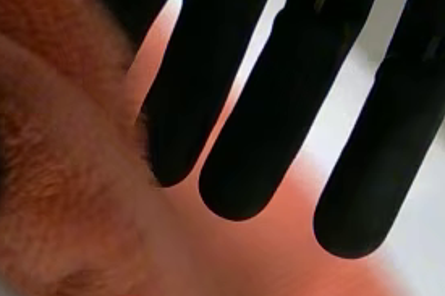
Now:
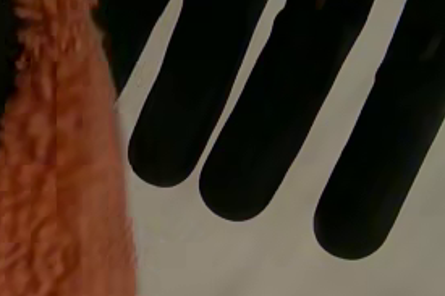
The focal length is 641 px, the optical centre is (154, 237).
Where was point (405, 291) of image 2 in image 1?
out of view
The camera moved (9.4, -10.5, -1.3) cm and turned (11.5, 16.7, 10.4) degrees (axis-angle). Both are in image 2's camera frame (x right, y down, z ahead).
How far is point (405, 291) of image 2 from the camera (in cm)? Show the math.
Match in image 1: out of view, so can't triangulate
Depth by eye ≈ 53.0 cm
